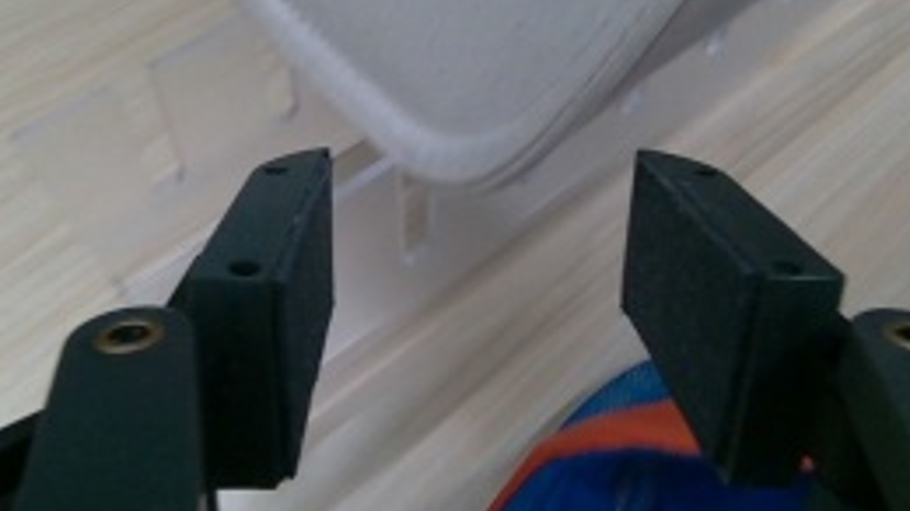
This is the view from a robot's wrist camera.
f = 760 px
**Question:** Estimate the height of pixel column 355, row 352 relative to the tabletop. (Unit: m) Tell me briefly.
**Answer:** Its height is 0.000 m.

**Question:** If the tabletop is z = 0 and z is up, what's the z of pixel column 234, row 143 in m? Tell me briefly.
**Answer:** It's 0.030 m up.

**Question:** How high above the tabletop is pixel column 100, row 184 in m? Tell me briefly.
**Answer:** Its height is 0.041 m.

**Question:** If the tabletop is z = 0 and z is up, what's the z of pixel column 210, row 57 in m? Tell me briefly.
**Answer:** Its height is 0.061 m.

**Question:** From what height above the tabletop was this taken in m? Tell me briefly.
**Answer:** The camera is at 0.191 m.

